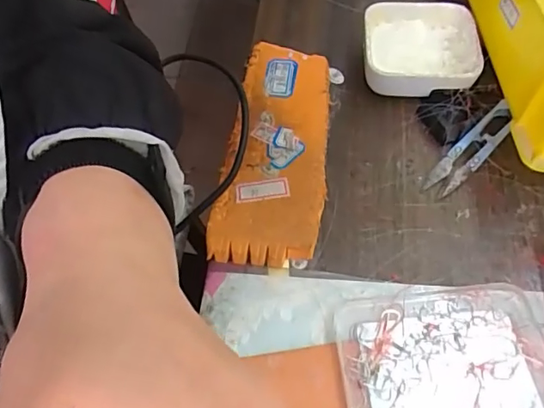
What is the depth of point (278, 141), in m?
0.35
